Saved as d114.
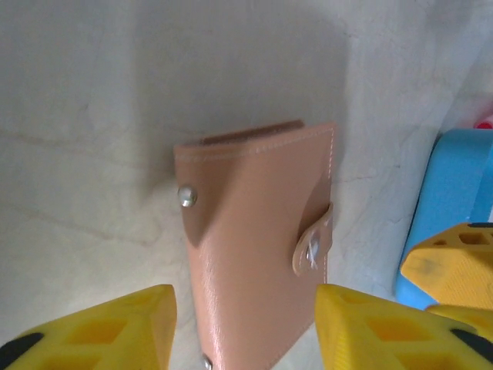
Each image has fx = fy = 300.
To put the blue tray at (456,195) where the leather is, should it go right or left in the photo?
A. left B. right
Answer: A
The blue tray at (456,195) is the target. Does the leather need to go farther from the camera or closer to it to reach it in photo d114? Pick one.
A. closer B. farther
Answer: B
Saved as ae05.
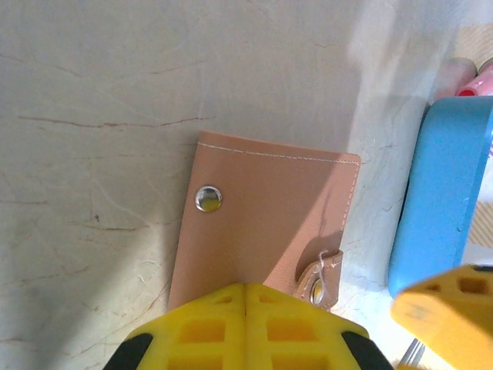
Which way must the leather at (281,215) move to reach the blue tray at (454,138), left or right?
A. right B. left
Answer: A
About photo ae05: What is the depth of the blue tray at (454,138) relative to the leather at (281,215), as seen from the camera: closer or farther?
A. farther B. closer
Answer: A
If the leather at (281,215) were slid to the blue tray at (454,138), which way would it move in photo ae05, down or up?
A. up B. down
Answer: A
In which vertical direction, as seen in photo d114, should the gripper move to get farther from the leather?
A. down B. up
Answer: A
